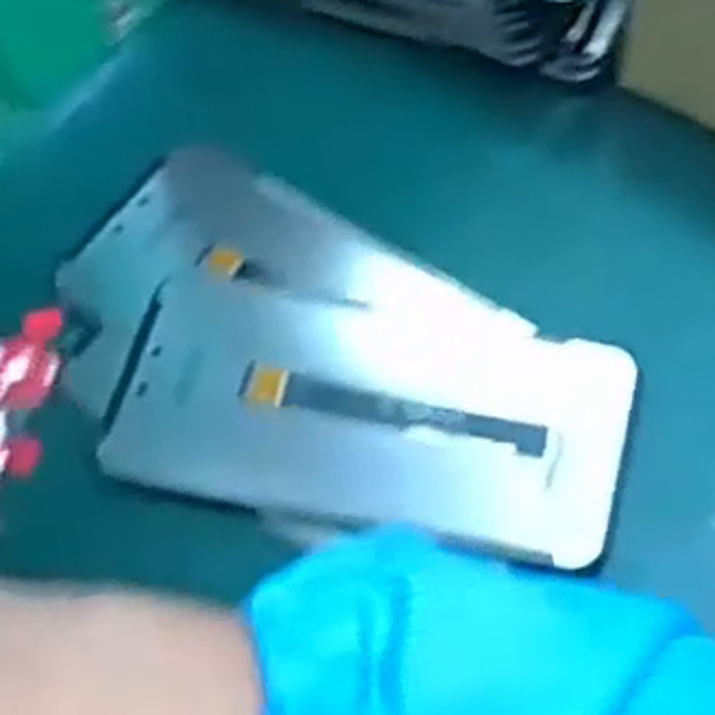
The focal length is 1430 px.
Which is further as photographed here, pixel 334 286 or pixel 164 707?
pixel 334 286

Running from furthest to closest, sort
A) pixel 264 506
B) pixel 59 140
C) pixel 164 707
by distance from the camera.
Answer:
pixel 59 140 > pixel 264 506 > pixel 164 707

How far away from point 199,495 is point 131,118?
15.2 centimetres

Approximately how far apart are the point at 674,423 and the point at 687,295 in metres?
0.047

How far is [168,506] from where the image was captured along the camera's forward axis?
1.466 ft

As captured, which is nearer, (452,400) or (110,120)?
(452,400)

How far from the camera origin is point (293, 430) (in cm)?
44.8

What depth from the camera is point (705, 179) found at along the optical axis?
1.597 ft

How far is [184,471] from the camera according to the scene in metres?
0.447

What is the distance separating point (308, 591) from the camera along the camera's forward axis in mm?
323

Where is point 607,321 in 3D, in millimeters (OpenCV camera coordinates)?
(81, -12, 461)

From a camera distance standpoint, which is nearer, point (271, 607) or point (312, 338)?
point (271, 607)

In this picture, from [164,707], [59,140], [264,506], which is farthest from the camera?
[59,140]

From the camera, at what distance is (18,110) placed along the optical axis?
518mm

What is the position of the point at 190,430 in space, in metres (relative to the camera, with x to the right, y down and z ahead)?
(-0.051, 0.022, 0.451)

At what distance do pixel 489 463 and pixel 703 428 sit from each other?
70 mm

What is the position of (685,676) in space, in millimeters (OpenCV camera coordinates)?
(76, 74, 327)

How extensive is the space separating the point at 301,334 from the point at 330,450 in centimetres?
4.2

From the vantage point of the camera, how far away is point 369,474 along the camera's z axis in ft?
1.434

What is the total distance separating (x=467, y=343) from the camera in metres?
0.455

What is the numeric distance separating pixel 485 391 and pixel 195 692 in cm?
15.7

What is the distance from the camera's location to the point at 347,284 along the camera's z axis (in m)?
0.474

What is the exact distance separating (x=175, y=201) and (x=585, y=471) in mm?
173
